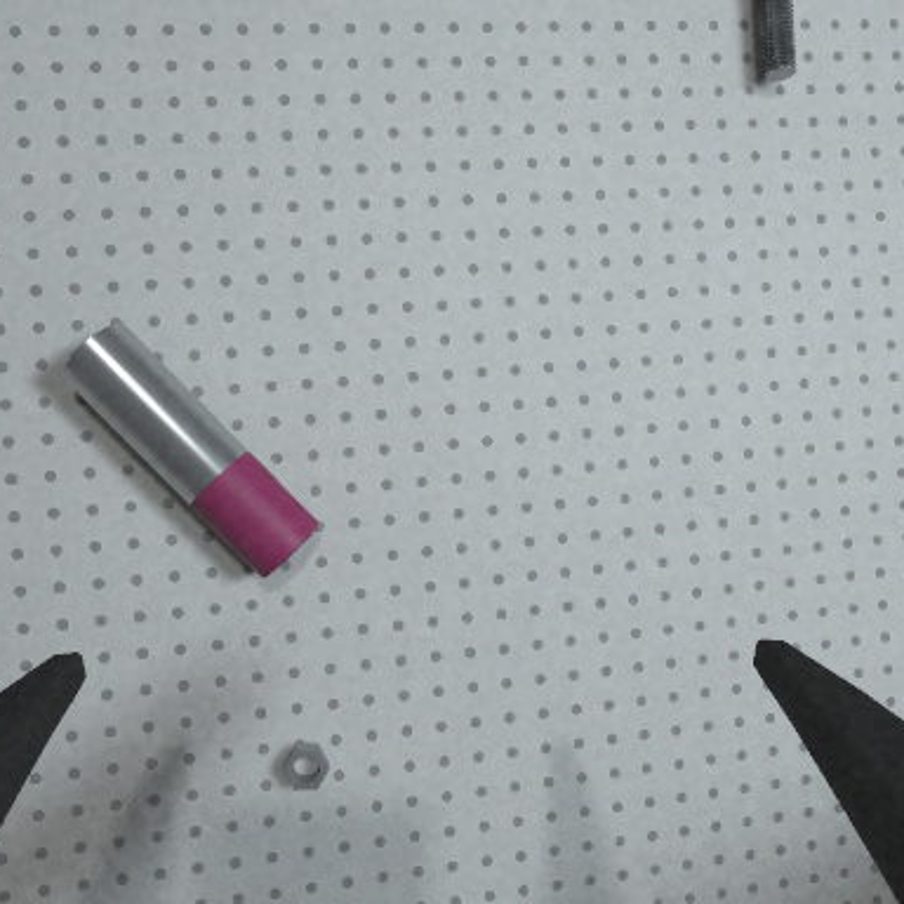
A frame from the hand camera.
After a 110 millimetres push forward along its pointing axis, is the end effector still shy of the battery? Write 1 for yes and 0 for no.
0
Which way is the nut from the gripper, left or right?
left
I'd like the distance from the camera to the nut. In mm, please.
190 millimetres
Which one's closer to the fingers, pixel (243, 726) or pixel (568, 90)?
pixel (243, 726)
